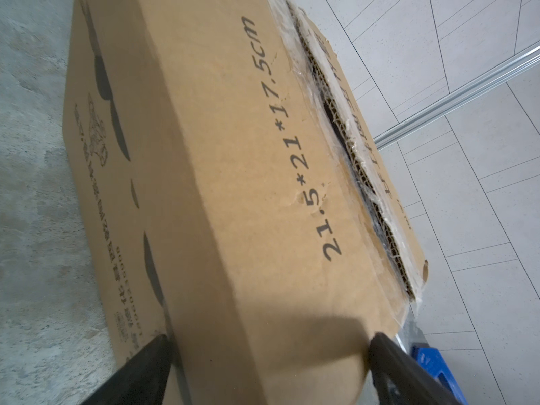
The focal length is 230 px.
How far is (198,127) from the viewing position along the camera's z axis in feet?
0.25

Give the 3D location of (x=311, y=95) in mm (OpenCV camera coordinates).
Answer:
(25, -61, 142)

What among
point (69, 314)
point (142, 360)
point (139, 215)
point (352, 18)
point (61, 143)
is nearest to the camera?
point (142, 360)

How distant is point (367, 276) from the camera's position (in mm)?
108

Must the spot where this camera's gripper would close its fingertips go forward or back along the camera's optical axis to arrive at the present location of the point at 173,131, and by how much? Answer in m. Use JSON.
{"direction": "back", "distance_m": 0.018}

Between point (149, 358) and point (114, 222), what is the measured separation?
0.265 ft

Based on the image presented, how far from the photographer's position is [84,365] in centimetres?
15.9

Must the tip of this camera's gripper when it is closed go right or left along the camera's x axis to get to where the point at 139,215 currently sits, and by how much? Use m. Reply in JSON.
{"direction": "left", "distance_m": 0.057}

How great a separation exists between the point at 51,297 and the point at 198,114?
0.604 ft

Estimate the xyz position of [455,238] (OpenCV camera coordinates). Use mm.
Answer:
(503, 93, 609)

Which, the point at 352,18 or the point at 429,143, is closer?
the point at 352,18

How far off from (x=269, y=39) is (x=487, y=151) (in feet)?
2.43

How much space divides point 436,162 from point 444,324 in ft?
1.39

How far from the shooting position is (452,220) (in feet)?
2.04

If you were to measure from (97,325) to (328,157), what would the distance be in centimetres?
20.8

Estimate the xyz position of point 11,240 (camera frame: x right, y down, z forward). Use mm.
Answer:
(-183, 25, 159)

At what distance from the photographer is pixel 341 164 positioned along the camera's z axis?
0.442 ft

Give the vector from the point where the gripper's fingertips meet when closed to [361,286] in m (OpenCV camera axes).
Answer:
(0.042, -0.020, 0.010)

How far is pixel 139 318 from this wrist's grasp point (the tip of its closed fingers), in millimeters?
71

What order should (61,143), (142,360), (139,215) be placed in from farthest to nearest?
(61,143)
(139,215)
(142,360)

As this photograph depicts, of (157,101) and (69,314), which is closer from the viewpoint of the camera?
(157,101)

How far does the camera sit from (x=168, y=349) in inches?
3.47

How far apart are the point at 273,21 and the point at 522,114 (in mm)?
755

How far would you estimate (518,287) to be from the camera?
0.52 metres

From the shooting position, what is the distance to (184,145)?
7.0 cm

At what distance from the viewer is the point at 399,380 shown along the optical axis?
0.07 meters

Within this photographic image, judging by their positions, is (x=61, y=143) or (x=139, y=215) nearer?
(x=139, y=215)
